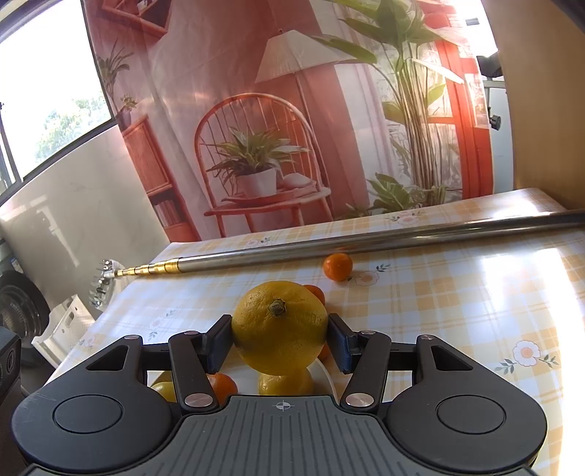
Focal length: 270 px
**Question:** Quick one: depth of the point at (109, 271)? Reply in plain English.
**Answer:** From the viewpoint of this photo, the point at (109, 271) is 25.4 in away.

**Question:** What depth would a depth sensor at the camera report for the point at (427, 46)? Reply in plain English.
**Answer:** Judging by eye, the point at (427, 46) is 17.8 in from the camera.

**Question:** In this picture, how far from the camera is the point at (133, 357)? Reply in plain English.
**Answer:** The estimated depth of the point at (133, 357) from the camera is 2.8 in.

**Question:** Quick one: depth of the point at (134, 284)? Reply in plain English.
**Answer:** From where the picture was taken, the point at (134, 284) is about 21.9 in away.

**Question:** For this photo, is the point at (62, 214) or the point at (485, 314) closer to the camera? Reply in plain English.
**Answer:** Of the two, the point at (62, 214) and the point at (485, 314), the one nearest the camera is the point at (485, 314).

